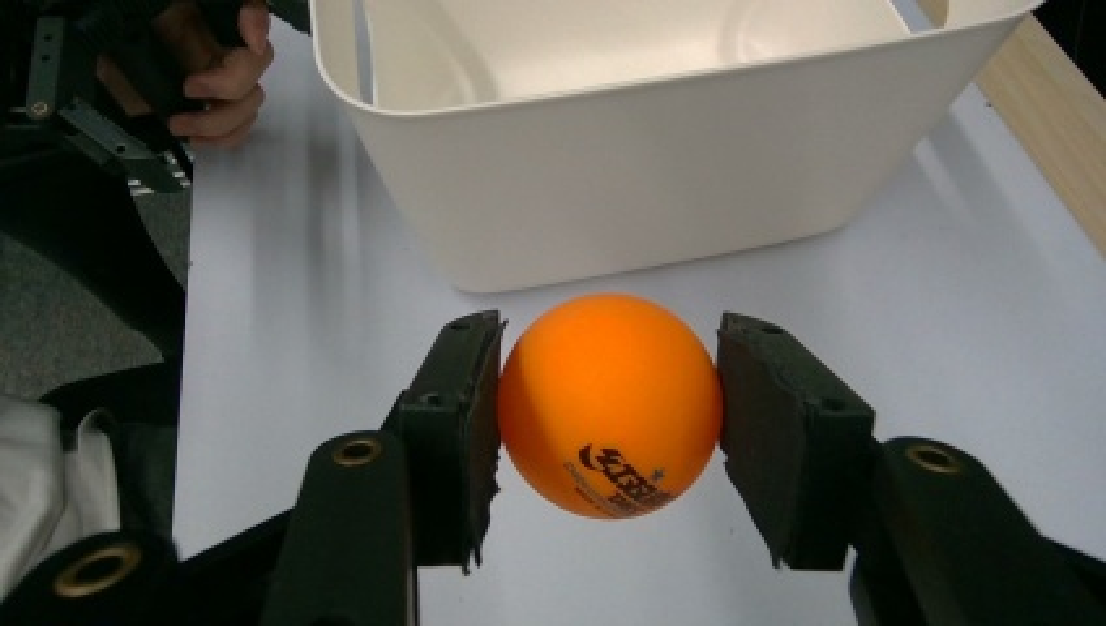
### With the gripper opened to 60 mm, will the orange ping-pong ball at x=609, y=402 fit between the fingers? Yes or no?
Yes.

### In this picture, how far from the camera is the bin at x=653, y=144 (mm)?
Around 208 mm.

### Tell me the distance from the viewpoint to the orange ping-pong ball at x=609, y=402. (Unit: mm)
Around 81 mm.

